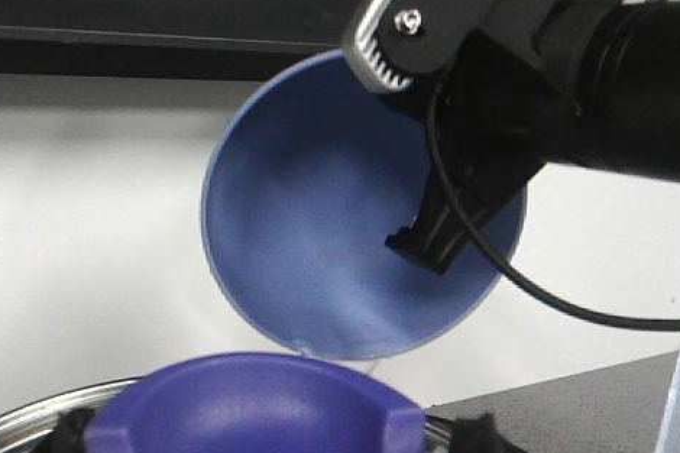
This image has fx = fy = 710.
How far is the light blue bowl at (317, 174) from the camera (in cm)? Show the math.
True size: about 13.7 cm
Edge pixels: (260, 88), (395, 354)
Size in the image = sqrt((395 - 260)^2 + (354 - 88)^2) = 298 px
Depth = focal length * true size / size in the image = 710 * 13.7 / 298 = 32.6 cm
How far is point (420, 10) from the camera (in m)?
0.198
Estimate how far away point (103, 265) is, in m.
0.487
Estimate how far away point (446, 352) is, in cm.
65.7
